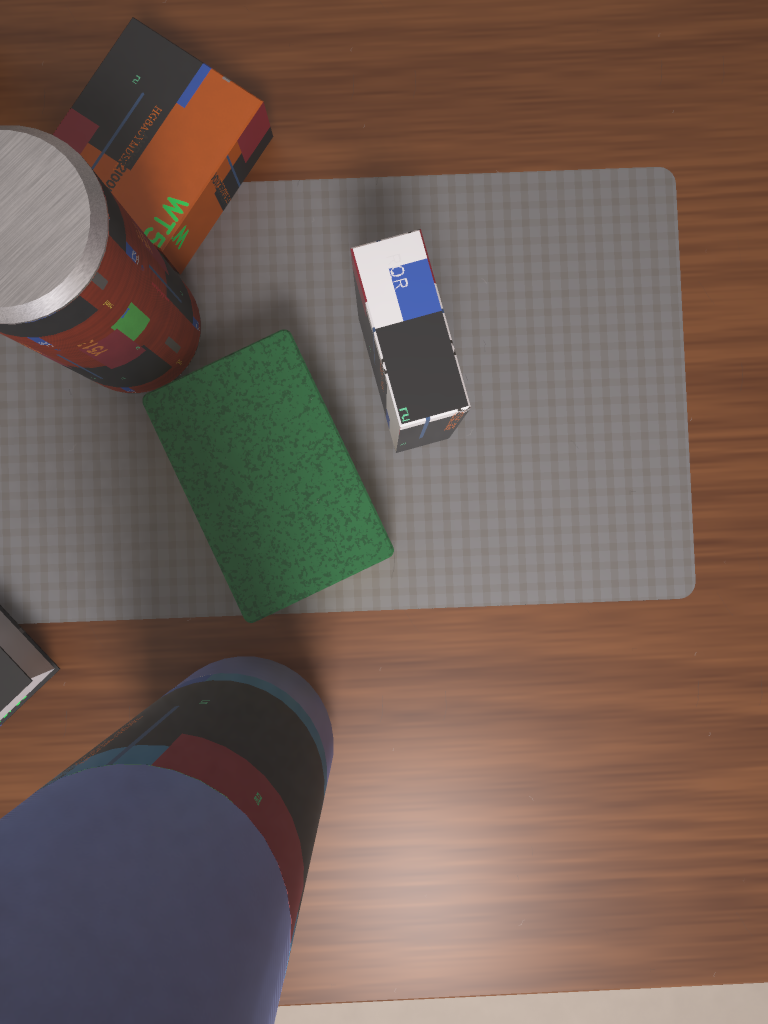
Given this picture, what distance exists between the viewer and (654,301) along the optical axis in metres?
0.341

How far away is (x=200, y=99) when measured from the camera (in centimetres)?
31.4

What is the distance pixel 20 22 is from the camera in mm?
345

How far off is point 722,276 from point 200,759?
32.8cm

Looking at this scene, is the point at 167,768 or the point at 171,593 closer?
the point at 167,768

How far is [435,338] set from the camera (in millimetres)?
253

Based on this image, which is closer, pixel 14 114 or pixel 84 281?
pixel 84 281

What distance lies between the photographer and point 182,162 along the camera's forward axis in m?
0.313

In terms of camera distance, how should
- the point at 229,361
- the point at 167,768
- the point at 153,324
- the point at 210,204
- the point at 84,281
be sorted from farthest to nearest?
the point at 210,204, the point at 229,361, the point at 153,324, the point at 84,281, the point at 167,768

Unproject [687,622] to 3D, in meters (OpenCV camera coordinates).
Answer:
(0.151, 0.055, 0.338)

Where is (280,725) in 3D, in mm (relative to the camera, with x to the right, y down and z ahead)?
(-39, 81, 257)

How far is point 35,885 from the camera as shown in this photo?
121 millimetres

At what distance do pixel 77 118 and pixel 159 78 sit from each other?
1.66 inches

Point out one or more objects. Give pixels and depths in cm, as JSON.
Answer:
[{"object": "can", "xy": [85, 272], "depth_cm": 22.1}]

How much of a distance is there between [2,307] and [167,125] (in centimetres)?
14.9

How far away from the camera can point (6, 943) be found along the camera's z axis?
0.105 m

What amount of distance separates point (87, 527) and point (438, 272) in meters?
0.217

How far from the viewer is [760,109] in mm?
345
